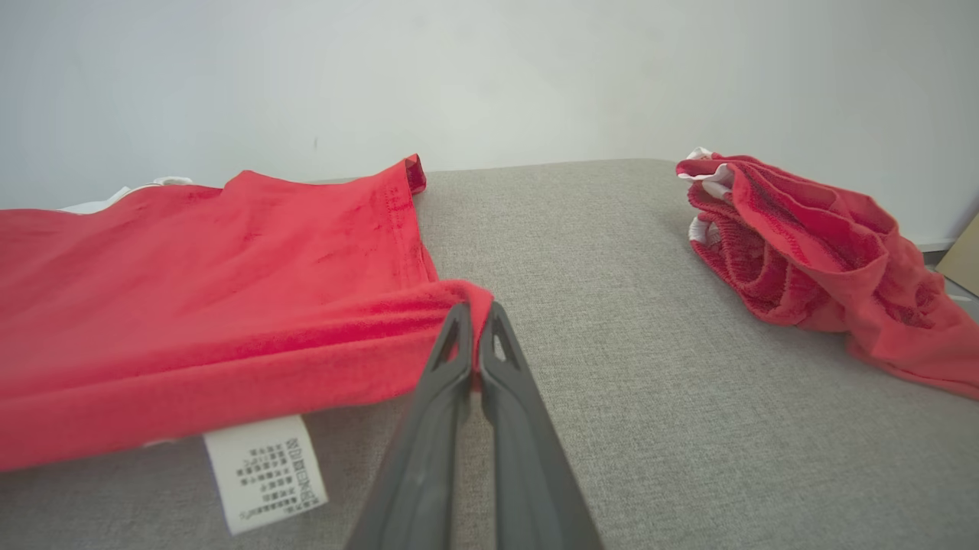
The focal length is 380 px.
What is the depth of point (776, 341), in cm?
19.7
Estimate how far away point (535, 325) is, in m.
0.203
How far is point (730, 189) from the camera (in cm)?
23.1
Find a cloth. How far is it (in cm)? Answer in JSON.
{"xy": [797, 237], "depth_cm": 18.2}
